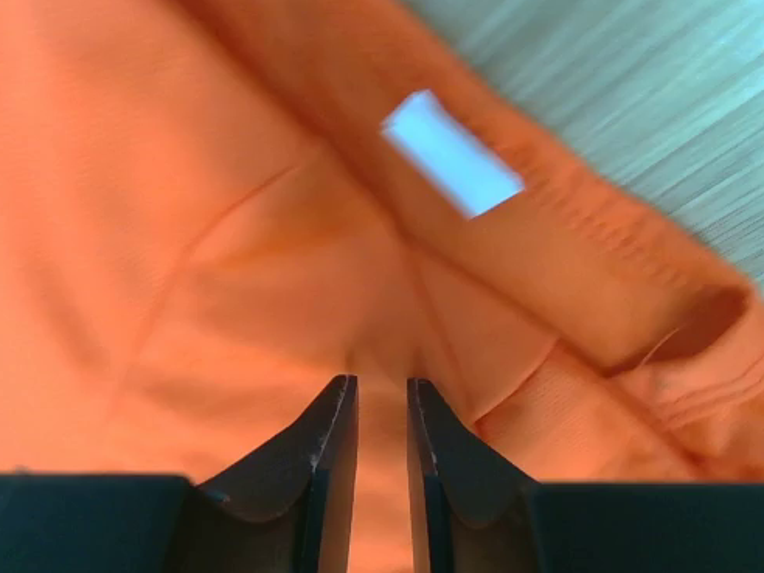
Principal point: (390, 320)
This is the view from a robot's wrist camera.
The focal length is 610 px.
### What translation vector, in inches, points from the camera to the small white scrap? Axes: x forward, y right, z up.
[4.7, 0.3, 1.4]

